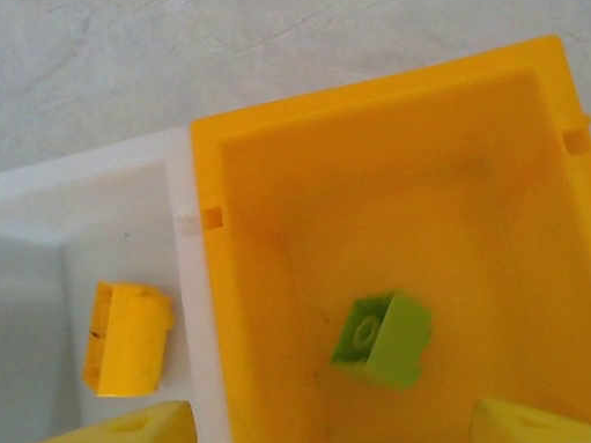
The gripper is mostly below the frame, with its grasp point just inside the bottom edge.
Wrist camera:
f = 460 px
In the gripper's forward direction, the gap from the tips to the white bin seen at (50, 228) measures 12.3 centimeters.
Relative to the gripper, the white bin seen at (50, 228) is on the left.
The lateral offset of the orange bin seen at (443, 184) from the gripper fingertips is 5.2 centimeters to the right.
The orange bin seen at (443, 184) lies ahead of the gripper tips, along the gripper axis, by 13.2 centimeters.
